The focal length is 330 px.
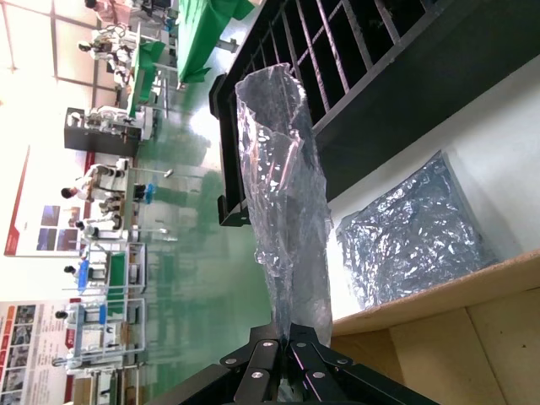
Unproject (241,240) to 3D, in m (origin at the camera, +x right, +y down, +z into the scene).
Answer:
(-0.231, 0.354, 2.944)

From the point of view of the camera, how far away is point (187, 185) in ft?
15.333

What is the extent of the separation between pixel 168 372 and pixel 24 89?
6567 millimetres

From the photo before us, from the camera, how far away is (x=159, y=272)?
18.782ft

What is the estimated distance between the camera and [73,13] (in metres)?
6.097

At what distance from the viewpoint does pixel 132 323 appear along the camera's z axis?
6.261 metres

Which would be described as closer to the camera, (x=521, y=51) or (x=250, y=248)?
(x=521, y=51)

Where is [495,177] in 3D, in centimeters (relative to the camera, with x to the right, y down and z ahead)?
(25.1, -2.6, 36.1)

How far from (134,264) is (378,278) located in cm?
686.3

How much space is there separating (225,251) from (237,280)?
0.397 m

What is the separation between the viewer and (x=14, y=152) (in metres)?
6.887

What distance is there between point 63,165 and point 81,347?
12.779 ft

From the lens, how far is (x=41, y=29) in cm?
620.4

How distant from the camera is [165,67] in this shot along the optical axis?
536.5 centimetres

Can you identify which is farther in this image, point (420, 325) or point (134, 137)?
point (134, 137)

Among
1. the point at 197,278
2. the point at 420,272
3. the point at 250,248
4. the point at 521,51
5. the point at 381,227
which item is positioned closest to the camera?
the point at 521,51

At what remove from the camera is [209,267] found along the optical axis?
361.2 centimetres

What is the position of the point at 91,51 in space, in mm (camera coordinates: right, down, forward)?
(-2971, -2528, 5525)

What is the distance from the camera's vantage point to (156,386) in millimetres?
5074

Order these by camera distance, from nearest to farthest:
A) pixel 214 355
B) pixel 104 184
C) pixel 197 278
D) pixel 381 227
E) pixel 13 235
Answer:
1. pixel 381 227
2. pixel 214 355
3. pixel 197 278
4. pixel 104 184
5. pixel 13 235

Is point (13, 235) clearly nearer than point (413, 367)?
No

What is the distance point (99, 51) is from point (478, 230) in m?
6.558

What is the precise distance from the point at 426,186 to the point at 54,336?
25.763 ft
